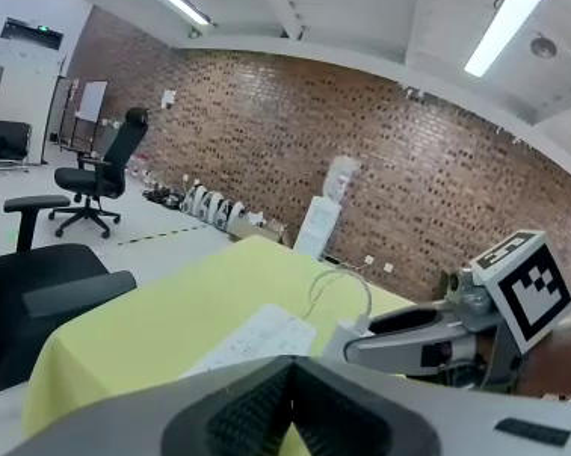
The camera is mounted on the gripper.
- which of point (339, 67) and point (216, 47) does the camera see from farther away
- point (216, 47)
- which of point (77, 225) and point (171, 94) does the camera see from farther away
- point (171, 94)
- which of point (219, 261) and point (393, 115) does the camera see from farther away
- point (393, 115)
